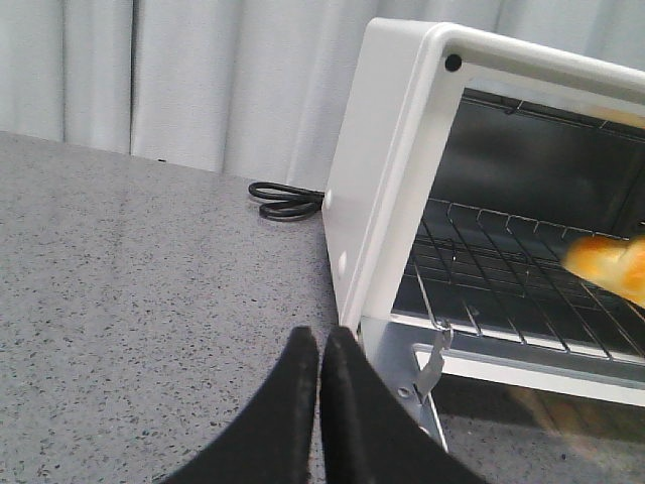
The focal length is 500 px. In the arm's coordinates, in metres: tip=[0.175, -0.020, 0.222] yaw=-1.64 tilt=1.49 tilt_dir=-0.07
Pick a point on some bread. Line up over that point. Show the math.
Bread: pixel (610, 262)
Where the gripper would land: below the picture
Offset right in the picture ≈ 0.181 m
Offset up in the picture ≈ 0.168 m
Picture right, in the arm's axes = (cos(yaw), sin(yaw)) = (cos(-1.64), sin(-1.64)) = (-0.069, -0.998)
Picture up, in the arm's axes = (-sin(yaw), cos(yaw)) = (0.998, -0.069)
Move = offset right * picture right + offset up * picture up = 0.181 * (-0.069, -0.998) + 0.168 * (0.998, -0.069) = (0.155, -0.192) m
Goal = tip + move = (0.175, -0.020) + (0.155, -0.192) = (0.330, -0.212) m
Length of the move = sqrt(0.155^2 + (-0.192)^2) = 0.247 m
Lined up to begin with (within 0.02 m)? 0.247 >= 0.02, so no
